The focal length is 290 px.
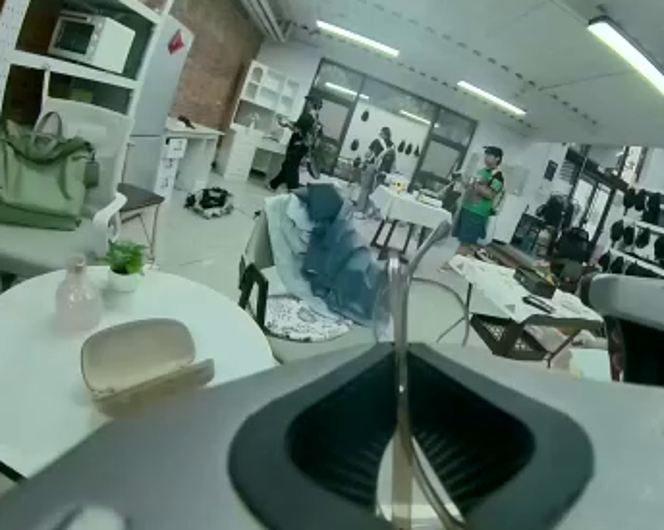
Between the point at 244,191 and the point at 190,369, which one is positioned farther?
the point at 244,191

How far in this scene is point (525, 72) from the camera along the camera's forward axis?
258.4 centimetres

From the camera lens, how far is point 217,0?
2.513 metres

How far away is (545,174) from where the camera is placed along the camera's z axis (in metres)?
3.768

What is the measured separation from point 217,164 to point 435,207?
336.8 cm

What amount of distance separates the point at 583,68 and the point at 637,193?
154.4cm

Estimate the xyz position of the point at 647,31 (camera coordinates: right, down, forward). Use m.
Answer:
(2.352, -1.677, 0.920)

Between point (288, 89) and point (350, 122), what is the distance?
3.976 ft

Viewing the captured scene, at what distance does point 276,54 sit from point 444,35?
289.0 centimetres

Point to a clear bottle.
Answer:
(76, 299)

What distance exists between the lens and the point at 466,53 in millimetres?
2814

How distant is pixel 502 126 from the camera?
3.683 m

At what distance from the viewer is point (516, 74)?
2733 mm

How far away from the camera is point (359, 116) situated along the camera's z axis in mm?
4075

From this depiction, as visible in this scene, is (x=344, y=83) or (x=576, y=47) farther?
(x=344, y=83)

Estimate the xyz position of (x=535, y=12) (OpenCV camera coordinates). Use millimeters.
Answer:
(1704, -2157, 1507)

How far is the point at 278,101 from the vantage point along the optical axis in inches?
168.45
